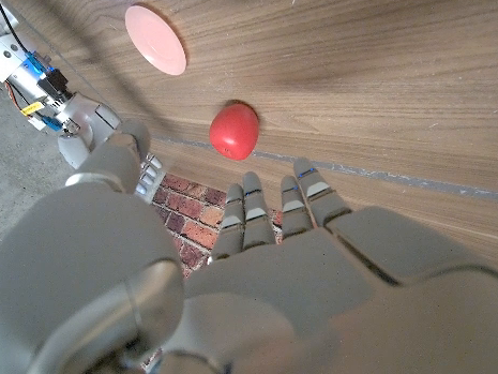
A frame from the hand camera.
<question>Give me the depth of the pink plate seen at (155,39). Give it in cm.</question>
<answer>~33.6 cm</answer>
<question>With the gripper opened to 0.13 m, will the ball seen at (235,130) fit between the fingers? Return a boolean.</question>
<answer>true</answer>
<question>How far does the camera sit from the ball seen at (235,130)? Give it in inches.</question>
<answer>~13.5 in</answer>
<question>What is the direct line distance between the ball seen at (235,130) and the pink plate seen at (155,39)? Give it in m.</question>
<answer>~0.162 m</answer>
